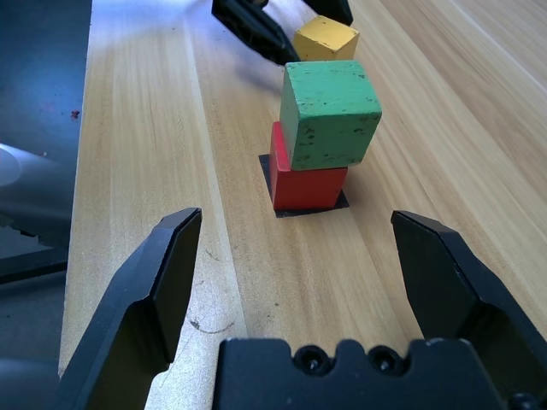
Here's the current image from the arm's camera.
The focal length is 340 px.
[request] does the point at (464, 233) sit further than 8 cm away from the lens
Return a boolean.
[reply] True
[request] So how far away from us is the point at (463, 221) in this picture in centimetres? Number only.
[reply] 21.1
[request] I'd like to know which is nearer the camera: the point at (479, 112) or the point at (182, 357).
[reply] point at (182, 357)
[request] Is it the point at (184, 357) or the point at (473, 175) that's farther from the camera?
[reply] point at (473, 175)
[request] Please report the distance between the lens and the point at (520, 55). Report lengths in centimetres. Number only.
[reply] 32.3
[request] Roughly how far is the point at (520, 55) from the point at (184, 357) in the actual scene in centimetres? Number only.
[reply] 39.2
